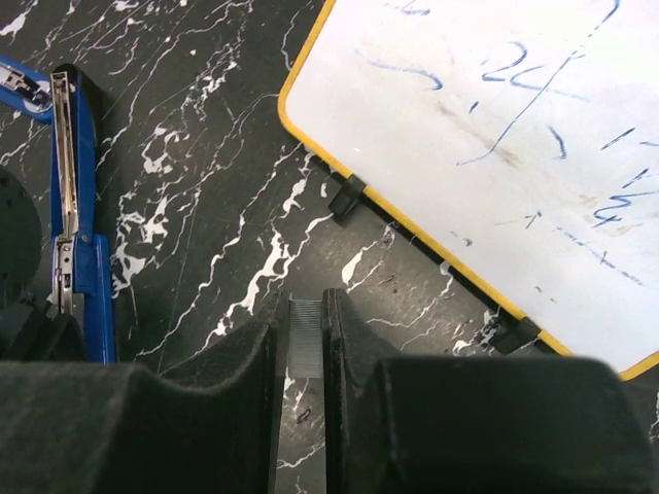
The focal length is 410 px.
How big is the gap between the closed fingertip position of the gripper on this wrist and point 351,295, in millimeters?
158

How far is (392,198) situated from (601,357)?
0.553ft

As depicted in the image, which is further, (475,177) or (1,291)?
(475,177)

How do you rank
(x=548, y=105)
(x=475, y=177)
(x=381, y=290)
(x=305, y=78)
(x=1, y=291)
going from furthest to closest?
(x=381, y=290) > (x=305, y=78) > (x=475, y=177) > (x=548, y=105) > (x=1, y=291)

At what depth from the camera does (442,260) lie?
0.303m

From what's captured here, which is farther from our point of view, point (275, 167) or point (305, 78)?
point (275, 167)

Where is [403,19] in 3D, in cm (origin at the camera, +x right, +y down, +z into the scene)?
(4.4, -13.9, 24.1)

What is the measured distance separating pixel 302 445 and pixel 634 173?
0.894ft

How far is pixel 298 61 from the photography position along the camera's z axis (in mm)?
278

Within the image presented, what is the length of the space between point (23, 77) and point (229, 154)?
7.10 inches

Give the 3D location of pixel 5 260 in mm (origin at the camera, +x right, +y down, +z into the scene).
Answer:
(-109, 3, 134)

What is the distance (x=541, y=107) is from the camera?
0.227m

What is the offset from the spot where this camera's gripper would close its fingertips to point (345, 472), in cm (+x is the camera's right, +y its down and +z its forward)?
(1.1, 2.2, -7.9)

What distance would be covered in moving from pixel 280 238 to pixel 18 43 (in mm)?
297

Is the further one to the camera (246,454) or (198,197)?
(198,197)

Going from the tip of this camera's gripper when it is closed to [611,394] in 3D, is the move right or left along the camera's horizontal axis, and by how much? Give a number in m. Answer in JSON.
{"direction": "right", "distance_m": 0.031}

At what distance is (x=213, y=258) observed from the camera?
31.6 centimetres

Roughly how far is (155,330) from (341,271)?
151 millimetres

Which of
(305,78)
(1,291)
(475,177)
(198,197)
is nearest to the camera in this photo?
(1,291)

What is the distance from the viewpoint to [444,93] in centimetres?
24.5

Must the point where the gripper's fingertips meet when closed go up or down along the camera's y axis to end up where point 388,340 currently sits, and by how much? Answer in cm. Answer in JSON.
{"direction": "down", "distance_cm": 4.9}

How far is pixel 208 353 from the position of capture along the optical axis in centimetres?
8.4

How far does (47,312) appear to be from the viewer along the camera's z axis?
0.232 meters

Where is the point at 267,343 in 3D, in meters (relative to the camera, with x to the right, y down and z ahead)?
(-0.014, 0.021, 0.091)

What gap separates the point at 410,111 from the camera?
257 millimetres

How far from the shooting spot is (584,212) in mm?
234

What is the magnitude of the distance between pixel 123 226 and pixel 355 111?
0.676ft
